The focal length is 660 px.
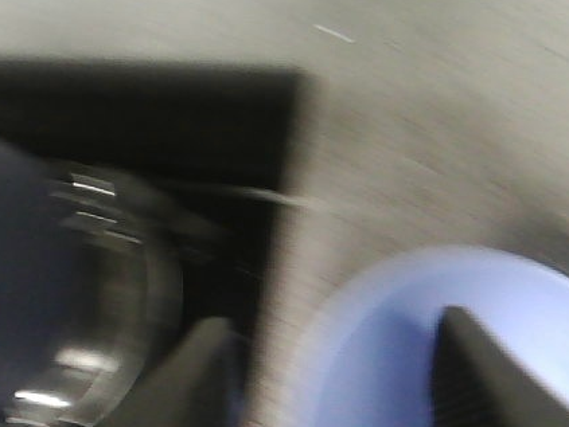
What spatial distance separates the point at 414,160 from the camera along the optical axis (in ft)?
1.167

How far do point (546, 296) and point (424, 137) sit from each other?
0.433 feet

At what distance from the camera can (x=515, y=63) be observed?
1.146 feet

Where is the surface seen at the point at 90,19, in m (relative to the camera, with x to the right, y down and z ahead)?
(-0.139, -0.140, 0.483)

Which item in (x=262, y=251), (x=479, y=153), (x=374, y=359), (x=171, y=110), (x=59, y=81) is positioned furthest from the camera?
(x=59, y=81)

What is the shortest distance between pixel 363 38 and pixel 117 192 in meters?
0.169

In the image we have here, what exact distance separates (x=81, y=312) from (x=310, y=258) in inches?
4.92

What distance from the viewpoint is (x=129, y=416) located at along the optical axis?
83mm

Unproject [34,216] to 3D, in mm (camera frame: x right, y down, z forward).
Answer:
(-115, 1, 316)

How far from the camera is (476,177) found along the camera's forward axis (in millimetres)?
339

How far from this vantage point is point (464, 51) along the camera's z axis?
36.3 cm

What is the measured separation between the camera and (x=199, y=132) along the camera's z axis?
41.3 centimetres

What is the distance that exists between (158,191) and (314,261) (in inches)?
3.87

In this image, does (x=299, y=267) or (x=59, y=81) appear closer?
(x=299, y=267)

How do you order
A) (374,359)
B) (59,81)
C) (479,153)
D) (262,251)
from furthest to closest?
(59,81) > (262,251) > (479,153) > (374,359)

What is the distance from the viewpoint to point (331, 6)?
1.338 feet

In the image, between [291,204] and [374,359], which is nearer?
[374,359]

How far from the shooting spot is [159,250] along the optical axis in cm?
38.9

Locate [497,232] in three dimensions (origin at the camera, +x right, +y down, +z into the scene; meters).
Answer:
(0.107, 0.010, 0.326)

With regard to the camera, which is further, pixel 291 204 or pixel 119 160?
pixel 119 160

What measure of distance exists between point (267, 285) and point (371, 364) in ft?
0.284

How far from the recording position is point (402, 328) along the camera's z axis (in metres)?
0.294

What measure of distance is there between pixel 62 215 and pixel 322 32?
0.187 meters
